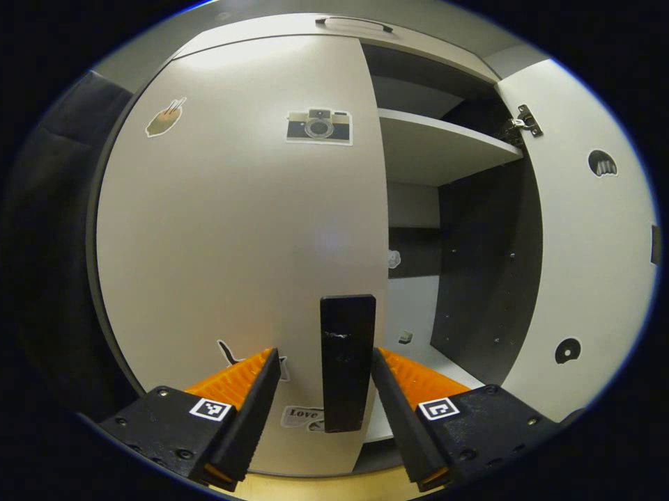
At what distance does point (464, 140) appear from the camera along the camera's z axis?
0.211 metres

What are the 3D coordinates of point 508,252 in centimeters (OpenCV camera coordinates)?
(25.6, 0.2, 25.5)

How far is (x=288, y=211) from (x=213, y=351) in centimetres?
13.3

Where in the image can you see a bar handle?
(355, 21)

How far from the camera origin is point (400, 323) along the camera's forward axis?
44.0 centimetres

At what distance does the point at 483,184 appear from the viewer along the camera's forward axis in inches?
11.61

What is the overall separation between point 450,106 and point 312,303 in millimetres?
478

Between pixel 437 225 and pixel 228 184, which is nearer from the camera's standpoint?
pixel 228 184

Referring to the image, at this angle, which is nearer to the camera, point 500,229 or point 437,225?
point 500,229

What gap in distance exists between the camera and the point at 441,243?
17.03 inches

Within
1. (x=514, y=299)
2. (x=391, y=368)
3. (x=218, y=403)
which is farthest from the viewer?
(x=514, y=299)

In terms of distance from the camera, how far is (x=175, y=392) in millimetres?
59

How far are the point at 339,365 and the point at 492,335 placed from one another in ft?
1.020

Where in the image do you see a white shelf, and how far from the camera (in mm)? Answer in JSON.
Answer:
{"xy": [437, 146], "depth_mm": 244}

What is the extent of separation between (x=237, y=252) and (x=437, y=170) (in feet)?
1.162

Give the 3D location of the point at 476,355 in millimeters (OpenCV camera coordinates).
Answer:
(257, 212, 299)

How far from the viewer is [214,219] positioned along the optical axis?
5.21 inches

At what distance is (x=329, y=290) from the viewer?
148mm

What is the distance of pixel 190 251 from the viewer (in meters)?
0.130
